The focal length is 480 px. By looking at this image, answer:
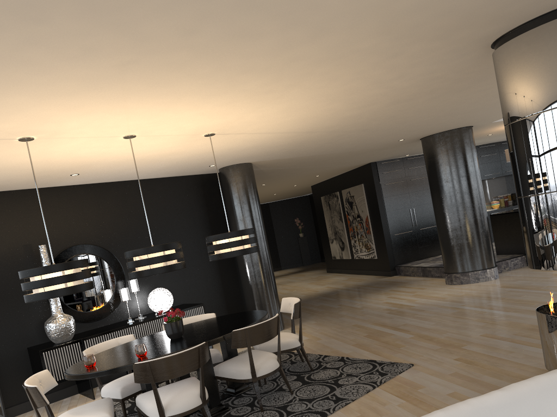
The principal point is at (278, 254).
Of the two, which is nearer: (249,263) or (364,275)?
(249,263)

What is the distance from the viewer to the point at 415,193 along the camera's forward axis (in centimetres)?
1156

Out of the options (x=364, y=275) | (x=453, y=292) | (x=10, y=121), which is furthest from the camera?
(x=364, y=275)

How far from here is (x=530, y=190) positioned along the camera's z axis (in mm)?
3717

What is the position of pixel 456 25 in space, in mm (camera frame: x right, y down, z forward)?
(1211, -1562, 3274)

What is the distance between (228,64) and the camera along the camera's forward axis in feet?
10.4

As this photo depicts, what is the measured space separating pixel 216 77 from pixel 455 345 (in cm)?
374

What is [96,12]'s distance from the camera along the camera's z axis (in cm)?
219

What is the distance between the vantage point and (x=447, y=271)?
29.0 ft

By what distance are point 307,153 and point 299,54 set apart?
469 cm

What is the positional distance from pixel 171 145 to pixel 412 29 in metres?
2.93

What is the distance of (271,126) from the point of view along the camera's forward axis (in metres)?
5.31

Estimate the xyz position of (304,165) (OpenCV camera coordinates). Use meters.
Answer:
(0.51, -1.74, 9.34)

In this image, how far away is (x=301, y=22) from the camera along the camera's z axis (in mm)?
2730

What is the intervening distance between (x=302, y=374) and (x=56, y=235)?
12.2 ft

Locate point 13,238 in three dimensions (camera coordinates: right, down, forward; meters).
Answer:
(-3.30, -0.20, 5.98)

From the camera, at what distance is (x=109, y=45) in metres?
2.55

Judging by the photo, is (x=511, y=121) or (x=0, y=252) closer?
(x=511, y=121)

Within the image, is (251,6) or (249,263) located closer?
(251,6)

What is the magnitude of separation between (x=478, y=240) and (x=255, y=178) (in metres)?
4.44

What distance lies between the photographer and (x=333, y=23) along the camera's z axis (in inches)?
111

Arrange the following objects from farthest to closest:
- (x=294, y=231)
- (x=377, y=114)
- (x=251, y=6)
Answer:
(x=294, y=231) → (x=377, y=114) → (x=251, y=6)

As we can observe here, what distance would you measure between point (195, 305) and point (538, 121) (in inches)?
193
